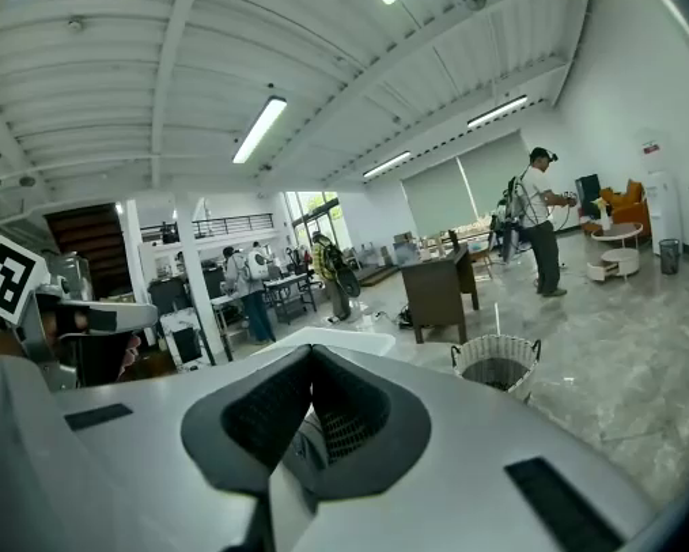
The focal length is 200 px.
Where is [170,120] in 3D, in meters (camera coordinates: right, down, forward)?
(-1.837, -1.634, 1.351)

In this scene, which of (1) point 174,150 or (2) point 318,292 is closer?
(1) point 174,150

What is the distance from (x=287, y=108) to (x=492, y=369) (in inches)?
121.04

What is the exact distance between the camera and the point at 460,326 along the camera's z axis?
161.6 cm

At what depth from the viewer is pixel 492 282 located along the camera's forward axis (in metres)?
2.713

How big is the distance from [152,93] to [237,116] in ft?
3.225

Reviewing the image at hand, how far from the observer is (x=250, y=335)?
2983 mm

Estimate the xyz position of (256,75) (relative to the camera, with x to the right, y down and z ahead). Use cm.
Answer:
(-79.3, -189.8, 129.8)

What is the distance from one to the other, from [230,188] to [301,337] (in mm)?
3160

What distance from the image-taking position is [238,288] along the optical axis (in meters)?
2.625

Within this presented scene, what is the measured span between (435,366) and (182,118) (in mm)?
3393

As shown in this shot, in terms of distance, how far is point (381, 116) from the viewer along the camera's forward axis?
2.664 metres

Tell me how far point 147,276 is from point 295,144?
373.9 cm

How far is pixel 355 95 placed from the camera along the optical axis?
1809 millimetres

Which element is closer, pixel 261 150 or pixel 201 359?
pixel 201 359

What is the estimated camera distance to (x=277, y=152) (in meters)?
2.890

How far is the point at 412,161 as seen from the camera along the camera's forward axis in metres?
4.381

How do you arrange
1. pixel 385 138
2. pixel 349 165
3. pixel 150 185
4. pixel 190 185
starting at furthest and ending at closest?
pixel 349 165 → pixel 385 138 → pixel 190 185 → pixel 150 185

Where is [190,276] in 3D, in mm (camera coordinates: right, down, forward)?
(-2267, 68, 2579)

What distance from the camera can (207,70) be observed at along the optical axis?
3.320ft

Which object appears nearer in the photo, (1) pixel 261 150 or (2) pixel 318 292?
(1) pixel 261 150

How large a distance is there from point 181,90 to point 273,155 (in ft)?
6.251

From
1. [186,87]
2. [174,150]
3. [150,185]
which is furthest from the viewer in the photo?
[150,185]
